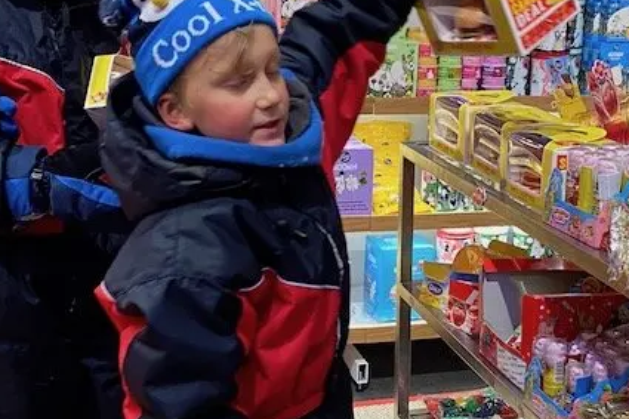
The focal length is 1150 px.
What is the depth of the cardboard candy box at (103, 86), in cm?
165.5
